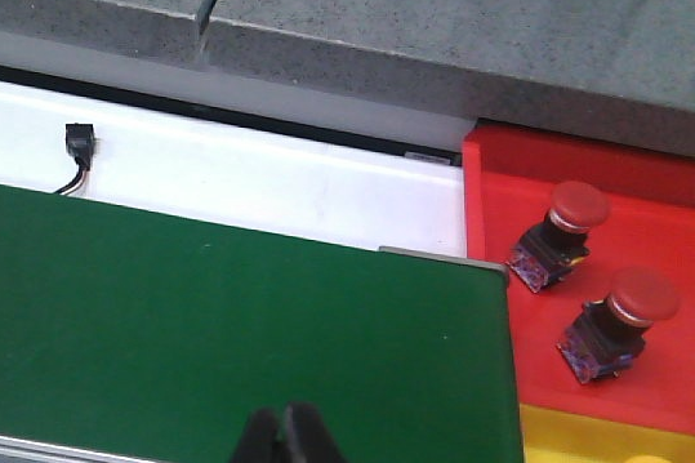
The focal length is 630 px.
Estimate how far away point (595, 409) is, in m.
0.37
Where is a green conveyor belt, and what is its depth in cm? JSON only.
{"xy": [74, 323], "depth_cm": 32.4}
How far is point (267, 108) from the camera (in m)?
0.53
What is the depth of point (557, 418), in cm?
36.9
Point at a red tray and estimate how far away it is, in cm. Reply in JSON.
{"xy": [512, 165], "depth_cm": 52.2}
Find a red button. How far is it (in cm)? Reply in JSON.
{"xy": [579, 201], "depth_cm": 40.6}
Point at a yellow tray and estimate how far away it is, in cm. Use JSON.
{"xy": [573, 452], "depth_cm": 38.0}
